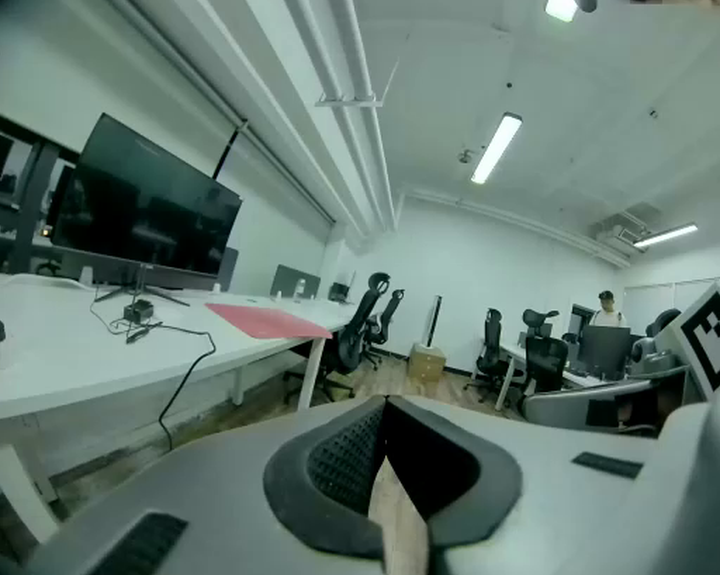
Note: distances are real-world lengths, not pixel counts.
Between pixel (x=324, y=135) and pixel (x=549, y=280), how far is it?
Approximately 4.08 meters.
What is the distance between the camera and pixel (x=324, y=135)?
Approximately 1.46 meters.
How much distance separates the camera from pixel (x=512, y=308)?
Approximately 3.06 meters.
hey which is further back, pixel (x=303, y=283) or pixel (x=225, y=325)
Pixel (x=303, y=283).
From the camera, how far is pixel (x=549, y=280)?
Approximately 2.94 meters.
